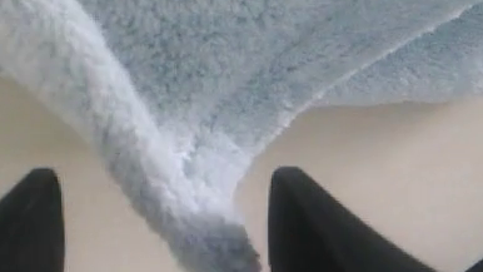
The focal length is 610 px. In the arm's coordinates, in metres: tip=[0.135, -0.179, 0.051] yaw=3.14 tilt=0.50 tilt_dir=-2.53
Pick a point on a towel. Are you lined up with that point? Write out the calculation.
Towel: pixel (188, 230)
Going straight down, the gripper lands at: (176, 240)
Gap right in the picture ≈ -0.002 m
Gap up in the picture ≈ 0.006 m
Picture right, in the arm's axes = (cos(yaw), sin(yaw)) = (cos(3.14), sin(3.14)) = (-1.000, 0.002)
Picture up, in the arm's axes = (-sin(yaw), cos(yaw)) = (-0.002, -1.000)
Move = gap right × picture right + gap up × picture up = -0.002 × (-1.000, 0.002) + 0.006 × (-0.002, -1.000) = (0.002, -0.006) m
Goal = tip + move = (0.135, -0.179) + (0.002, -0.006) = (0.137, -0.185) m
Length of the move = √(0.002² + (-0.006)²) = 0.006 m
Lined up (within 0.02 m)? 0.006 < 0.02, so yes
